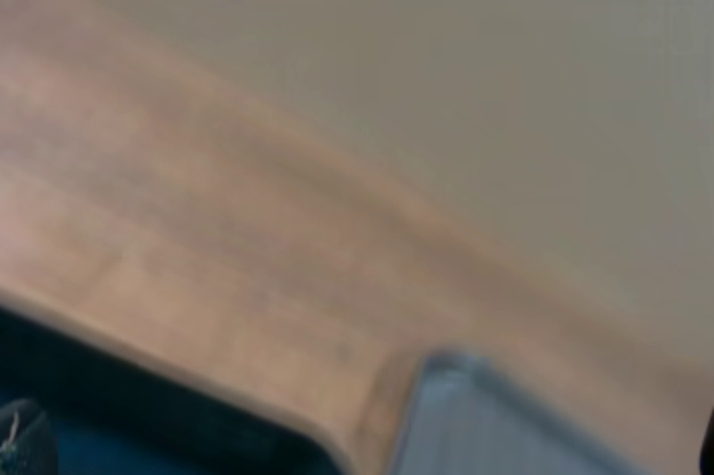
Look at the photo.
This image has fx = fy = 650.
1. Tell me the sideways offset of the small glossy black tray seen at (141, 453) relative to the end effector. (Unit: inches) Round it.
left: 4 in
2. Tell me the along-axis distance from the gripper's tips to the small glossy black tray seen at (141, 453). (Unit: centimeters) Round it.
around 12 cm
